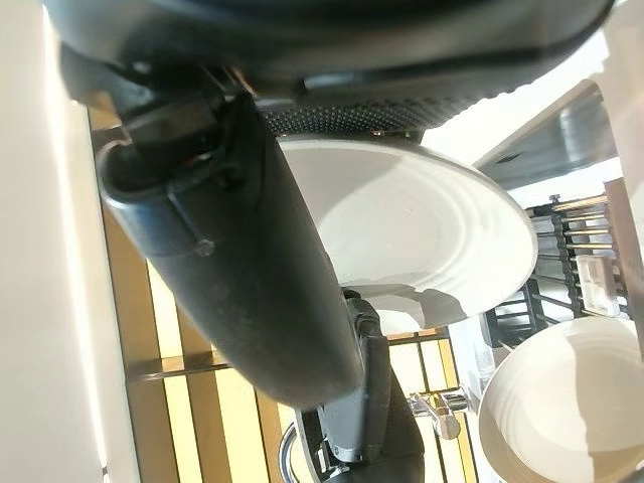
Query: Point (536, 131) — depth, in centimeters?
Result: Around 25 cm.
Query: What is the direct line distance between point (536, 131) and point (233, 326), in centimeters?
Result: Around 29 cm.
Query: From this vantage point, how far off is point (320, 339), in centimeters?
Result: Around 8 cm.
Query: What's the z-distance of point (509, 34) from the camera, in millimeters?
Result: Around 48 mm.
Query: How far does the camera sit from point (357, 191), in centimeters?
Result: Around 15 cm.
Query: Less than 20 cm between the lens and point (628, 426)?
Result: No.
